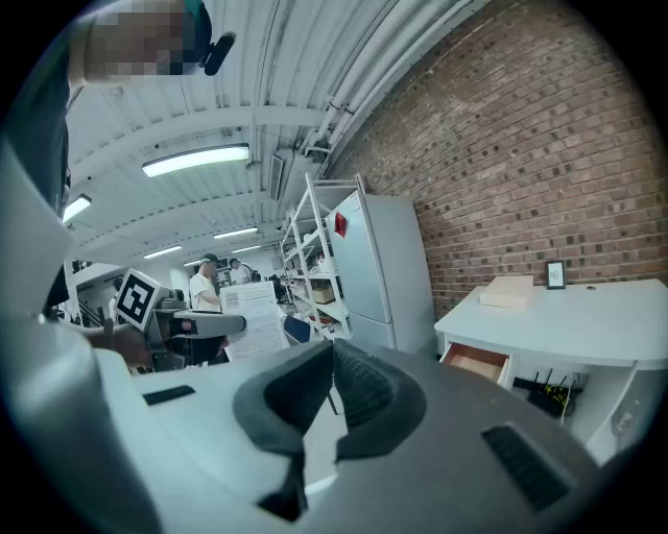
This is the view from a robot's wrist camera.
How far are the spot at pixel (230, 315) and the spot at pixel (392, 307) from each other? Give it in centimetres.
about 92.8 centimeters
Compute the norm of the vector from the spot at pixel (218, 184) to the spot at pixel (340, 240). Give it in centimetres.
about 253.1 centimeters
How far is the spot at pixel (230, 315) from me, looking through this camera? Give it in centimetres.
about 20.4 centimeters
